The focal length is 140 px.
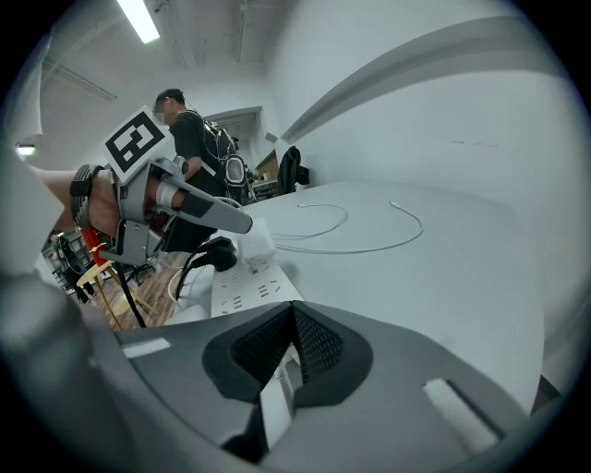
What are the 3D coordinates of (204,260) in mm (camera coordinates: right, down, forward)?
(-138, 41, 183)

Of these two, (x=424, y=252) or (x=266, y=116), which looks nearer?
(x=424, y=252)

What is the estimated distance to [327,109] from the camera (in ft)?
3.764

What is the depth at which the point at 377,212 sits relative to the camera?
34.5 centimetres

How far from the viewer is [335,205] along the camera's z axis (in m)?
0.466

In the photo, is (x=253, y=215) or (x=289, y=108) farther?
(x=289, y=108)

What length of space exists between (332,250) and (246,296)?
150mm

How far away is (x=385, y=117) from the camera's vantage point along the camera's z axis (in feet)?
2.228

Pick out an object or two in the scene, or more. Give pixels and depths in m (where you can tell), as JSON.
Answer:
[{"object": "charger", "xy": [253, 244], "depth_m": 0.178}, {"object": "black plug", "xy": [214, 255], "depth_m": 0.187}, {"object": "person", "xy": [189, 129]}]

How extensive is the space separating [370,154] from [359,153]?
0.129m

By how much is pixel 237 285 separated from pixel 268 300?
5.1cm

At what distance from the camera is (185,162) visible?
0.147 metres

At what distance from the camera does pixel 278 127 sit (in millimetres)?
2184

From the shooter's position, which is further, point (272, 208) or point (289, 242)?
point (272, 208)

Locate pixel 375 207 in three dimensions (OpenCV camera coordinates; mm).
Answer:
(240, -80, 386)

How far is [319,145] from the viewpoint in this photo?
1541mm

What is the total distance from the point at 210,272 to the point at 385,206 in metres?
0.490

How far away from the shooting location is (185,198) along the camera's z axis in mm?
112
